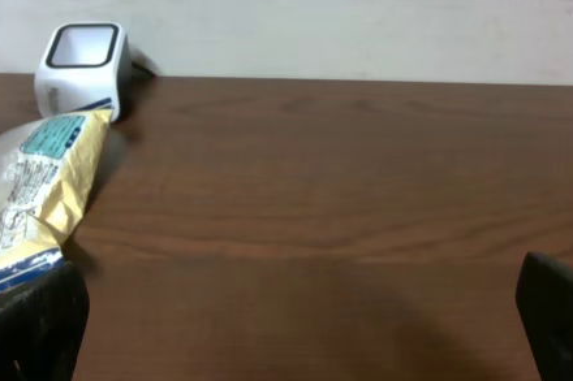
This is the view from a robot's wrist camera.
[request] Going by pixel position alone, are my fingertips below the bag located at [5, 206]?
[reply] yes
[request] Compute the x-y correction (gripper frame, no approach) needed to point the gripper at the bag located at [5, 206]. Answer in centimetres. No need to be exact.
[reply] left 21cm, then down 10cm
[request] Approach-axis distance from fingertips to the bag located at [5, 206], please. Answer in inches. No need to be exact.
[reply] roughly 7in
